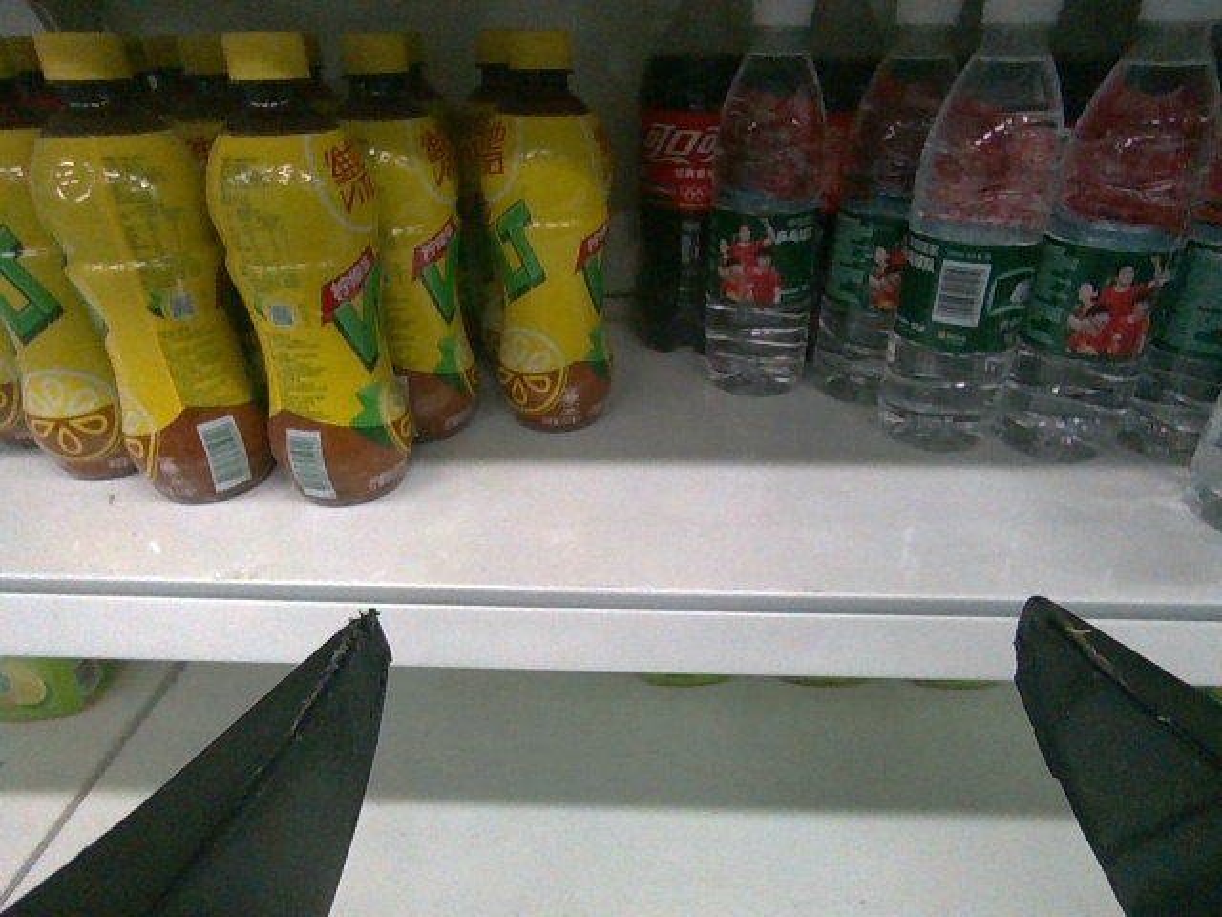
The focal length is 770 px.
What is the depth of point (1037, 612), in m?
0.096
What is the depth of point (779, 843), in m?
0.498
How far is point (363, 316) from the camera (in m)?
0.340
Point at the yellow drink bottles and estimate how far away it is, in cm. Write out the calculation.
Location: (308, 268)
Endpoints: (234, 284), (377, 247)
Apparent span = √((377 - 234)² + (284 - 247)²) = 148 px
Actual span ≈ 6.0 cm
Depth = focal length × actual span / apparent span = 770 × 6.0 / 148 = 31.2 cm
